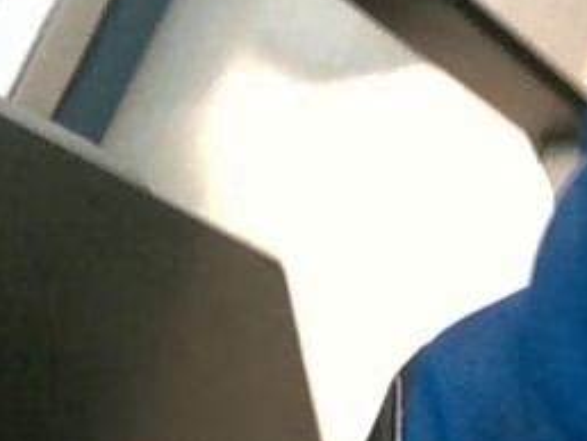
From where this photo was taken, how far away is the spot at (x=456, y=376)? Answer in a sentence.
=> The z-distance from the camera to the spot at (x=456, y=376) is 7.2 cm.
checking depth order, the spot at (x=440, y=351) or the spot at (x=572, y=76) nearer the camera? Answer in a sentence.
=> Comparing the spot at (x=440, y=351) with the spot at (x=572, y=76), the nearer to the camera is the spot at (x=440, y=351).
How far away does the spot at (x=451, y=439) sit from the point where this was shot? Answer in a sentence.
=> As far as I can tell, the spot at (x=451, y=439) is 6.8 cm from the camera.
What is the depth value of the spot at (x=453, y=23)? Answer in a sentence.
=> The camera sees the spot at (x=453, y=23) at a depth of 104.6 cm.
Camera distance of the spot at (x=451, y=417)? Answer in a sentence.
=> The camera sees the spot at (x=451, y=417) at a depth of 7.0 cm.
